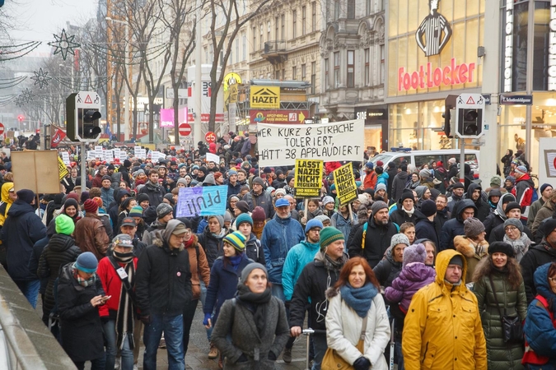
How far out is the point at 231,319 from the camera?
5.74 m

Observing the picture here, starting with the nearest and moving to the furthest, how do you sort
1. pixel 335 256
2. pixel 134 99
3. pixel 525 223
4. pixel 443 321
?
pixel 443 321 → pixel 335 256 → pixel 525 223 → pixel 134 99

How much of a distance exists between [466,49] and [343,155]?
65.1 ft

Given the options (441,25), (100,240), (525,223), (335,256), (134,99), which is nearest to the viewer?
(335,256)

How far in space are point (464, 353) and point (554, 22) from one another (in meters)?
23.4

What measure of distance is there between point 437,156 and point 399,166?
8.41ft

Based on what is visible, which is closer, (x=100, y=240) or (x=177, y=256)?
(x=177, y=256)

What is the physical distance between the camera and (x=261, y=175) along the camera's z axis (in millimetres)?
17406

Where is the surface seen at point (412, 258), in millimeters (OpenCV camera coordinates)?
(1154, 633, 6699)

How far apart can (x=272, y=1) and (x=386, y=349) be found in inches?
1955

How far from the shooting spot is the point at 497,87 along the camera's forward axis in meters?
27.4

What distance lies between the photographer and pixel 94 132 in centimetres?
1246

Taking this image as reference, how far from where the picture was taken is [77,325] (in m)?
6.88

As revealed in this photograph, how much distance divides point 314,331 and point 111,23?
63929 millimetres

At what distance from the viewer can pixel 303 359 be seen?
8.79 meters

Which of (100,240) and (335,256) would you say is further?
(100,240)

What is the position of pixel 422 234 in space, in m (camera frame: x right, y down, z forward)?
(1.85, 0.64, 9.98)

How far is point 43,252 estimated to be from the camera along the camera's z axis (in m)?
8.16

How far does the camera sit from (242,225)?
8.82 m

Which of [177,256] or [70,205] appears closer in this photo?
[177,256]

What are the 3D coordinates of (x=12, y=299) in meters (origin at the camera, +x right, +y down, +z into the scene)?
(-2.69, 1.17, 7.91)

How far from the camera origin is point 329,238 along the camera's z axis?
6777 mm

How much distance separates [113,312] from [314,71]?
44.0 meters
